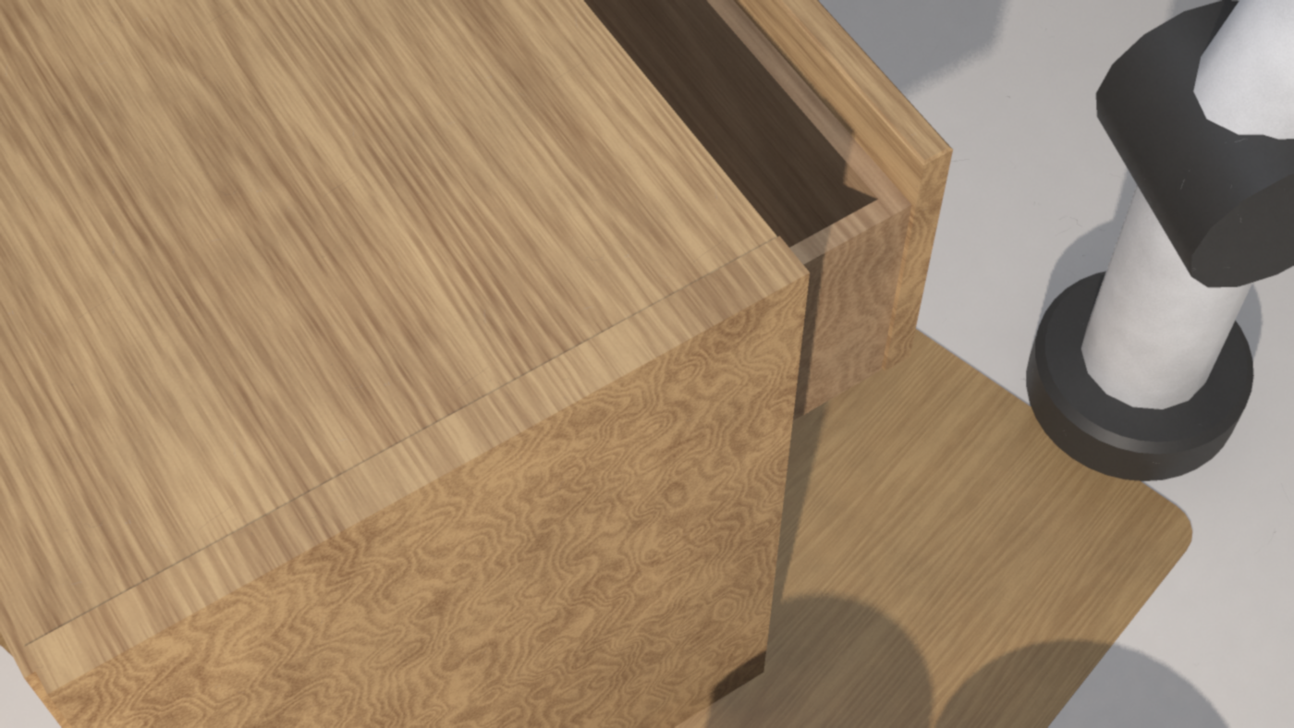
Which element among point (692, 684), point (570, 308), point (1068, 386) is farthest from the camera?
point (1068, 386)

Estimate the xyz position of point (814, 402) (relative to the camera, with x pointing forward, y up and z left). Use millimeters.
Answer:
(733, -14, -63)

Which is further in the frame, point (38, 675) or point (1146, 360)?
point (1146, 360)

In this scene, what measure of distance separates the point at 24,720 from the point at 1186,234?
534mm

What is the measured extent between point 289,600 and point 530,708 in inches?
7.64

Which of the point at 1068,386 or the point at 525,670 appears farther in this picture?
the point at 1068,386

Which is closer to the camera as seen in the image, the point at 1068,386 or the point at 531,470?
the point at 531,470

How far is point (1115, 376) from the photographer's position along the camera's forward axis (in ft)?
2.881

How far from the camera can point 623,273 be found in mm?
587

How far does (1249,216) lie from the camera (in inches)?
28.71

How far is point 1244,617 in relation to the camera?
2.866 ft

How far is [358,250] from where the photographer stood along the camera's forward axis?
1.943 ft

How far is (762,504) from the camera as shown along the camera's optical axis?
708 millimetres

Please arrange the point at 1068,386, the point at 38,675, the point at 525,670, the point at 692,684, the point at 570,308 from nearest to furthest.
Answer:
the point at 38,675
the point at 570,308
the point at 525,670
the point at 692,684
the point at 1068,386

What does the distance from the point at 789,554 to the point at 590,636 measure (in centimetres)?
20.1

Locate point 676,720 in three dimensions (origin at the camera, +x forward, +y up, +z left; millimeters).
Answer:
(842, -155, -13)

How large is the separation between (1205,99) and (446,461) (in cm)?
34.7

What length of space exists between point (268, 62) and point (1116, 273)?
0.391 meters

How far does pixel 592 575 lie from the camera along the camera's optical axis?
668 mm

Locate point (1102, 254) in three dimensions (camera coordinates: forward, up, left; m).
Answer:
(0.975, 0.055, -0.229)

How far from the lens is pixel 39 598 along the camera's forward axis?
0.534 m

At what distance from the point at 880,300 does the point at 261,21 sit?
0.236 meters

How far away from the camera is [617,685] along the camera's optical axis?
76.7cm
